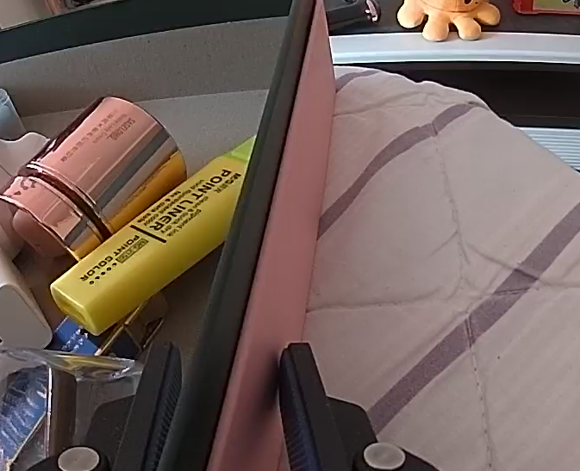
The point at <518, 464> — depth?
Answer:
From where the picture was taken, the point at <518, 464> is about 11.0 centimeters away.
Checking: how far is the point at <163, 460> from my camera right now?
Answer:
From the viewpoint of this photo, the point at <163, 460> is 7.5 centimeters away.
What depth would a depth sensor at the camera report for the point at <395, 340>?
Answer:
The distance between the lens and the point at <395, 340> is 14.1 centimeters.
Quick one: the point at <278, 108> or the point at <199, 34>, which is farther out from the camera?
Answer:
Comparing how far the point at <199, 34> and the point at <278, 108> are from the camera, the farther is the point at <199, 34>.
Camera-wise, the point at <302, 367> or the point at <373, 161>, which is closer?
Answer:
The nearer to the camera, of the point at <302, 367> and the point at <373, 161>, is the point at <302, 367>.
Checking: how far is the point at <395, 340> from the point at <518, 464>?
Answer:
The real-world distance between the point at <395, 340> and the point at <518, 464> is approximately 4.8 centimeters.
dist the point at <302, 367> to the point at <278, 108>?
Answer:
The direct distance between the point at <302, 367> and the point at <278, 108> works out to 7.0 centimeters.
